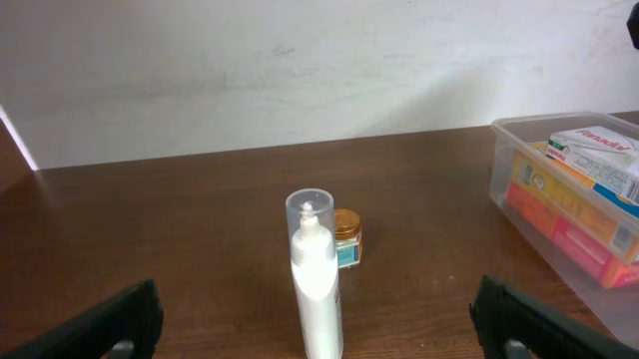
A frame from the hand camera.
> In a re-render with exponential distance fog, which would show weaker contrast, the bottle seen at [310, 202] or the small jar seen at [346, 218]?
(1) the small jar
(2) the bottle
(1) the small jar
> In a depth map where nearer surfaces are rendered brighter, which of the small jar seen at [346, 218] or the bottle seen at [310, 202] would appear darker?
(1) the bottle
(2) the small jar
(2) the small jar
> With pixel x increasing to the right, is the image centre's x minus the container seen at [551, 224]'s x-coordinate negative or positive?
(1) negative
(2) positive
(1) negative
